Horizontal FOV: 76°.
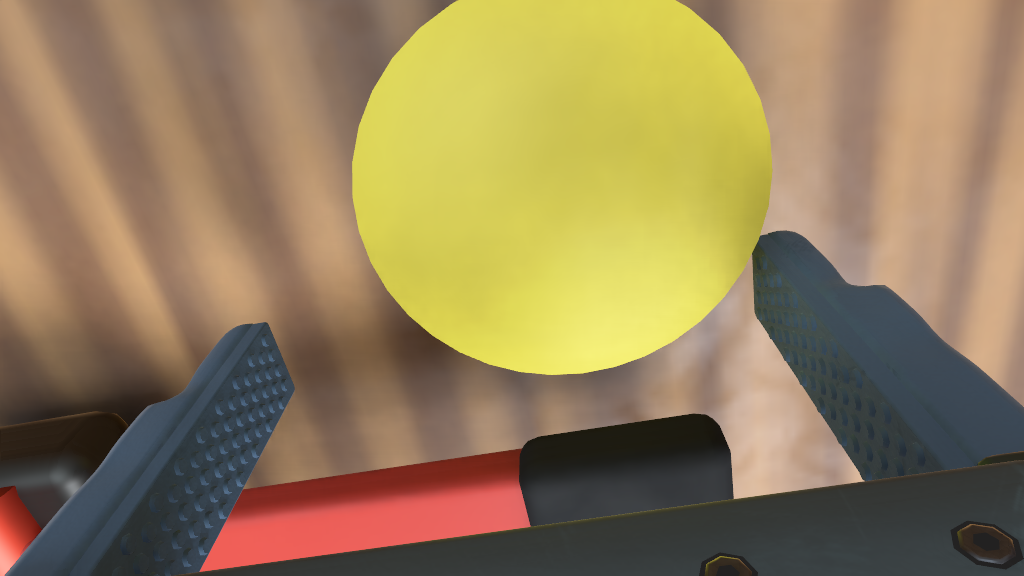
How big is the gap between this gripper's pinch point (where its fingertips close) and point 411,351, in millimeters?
56

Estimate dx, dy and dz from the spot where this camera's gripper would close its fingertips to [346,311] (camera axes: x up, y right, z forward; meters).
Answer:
(0.000, -0.048, 0.040)

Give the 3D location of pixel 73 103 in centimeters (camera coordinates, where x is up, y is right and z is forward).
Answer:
(4.7, -11.1, 16.6)

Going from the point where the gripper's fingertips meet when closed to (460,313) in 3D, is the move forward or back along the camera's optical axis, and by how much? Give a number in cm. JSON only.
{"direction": "back", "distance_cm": 2.8}

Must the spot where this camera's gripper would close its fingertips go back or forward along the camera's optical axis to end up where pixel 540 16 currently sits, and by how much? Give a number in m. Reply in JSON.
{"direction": "back", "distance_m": 0.050}

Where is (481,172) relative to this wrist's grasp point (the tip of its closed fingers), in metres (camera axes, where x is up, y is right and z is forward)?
(0.026, -0.004, -0.041)

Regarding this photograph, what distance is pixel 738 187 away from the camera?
0.376 feet

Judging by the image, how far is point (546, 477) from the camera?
5.93 inches

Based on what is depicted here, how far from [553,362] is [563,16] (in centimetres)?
6.5

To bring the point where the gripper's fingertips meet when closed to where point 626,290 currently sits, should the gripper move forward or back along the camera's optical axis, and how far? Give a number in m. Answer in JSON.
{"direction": "back", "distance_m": 0.031}

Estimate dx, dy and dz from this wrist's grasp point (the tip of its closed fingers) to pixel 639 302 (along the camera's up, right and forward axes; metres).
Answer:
(0.004, 0.024, -0.030)

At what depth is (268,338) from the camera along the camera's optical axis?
0.151 m

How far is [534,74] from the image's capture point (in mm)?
104

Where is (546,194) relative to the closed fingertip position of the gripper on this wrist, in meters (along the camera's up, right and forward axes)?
(0.023, 0.007, -0.040)

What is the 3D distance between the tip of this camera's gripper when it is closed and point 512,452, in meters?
0.036

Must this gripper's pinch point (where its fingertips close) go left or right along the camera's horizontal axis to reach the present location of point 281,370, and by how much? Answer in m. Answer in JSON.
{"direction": "left", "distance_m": 0.054}

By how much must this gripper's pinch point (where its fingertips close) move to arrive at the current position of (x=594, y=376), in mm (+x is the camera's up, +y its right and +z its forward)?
(-20, 26, 49)

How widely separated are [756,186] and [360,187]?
71mm

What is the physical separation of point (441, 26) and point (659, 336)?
70 millimetres

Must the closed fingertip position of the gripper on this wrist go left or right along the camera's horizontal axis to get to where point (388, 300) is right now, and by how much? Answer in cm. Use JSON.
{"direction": "left", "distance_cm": 3.5}
